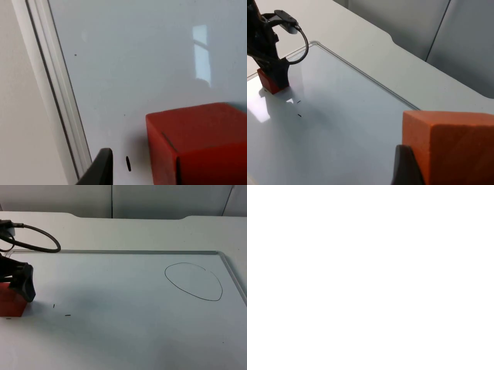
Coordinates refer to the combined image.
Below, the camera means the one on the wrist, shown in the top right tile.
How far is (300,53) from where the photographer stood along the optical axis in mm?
698

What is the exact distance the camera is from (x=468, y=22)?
2.212 feet

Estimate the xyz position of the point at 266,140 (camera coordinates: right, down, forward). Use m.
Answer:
(-0.220, 0.086, 0.502)

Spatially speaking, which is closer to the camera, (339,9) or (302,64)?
(302,64)

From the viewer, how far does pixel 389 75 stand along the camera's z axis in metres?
0.696

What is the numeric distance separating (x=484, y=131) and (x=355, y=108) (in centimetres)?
49.9

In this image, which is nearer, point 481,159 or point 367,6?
point 481,159

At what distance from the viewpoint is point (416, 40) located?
2.717 feet

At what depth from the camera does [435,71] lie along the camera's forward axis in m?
0.738

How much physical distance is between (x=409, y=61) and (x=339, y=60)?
22.3 centimetres

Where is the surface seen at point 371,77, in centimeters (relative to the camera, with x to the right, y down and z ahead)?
(0.3, -6.2, 67.4)

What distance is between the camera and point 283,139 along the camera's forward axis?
508 mm

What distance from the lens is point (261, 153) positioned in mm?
481

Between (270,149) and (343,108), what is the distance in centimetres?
18.6

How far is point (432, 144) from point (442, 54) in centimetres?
74.1

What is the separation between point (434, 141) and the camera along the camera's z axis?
0.320ft
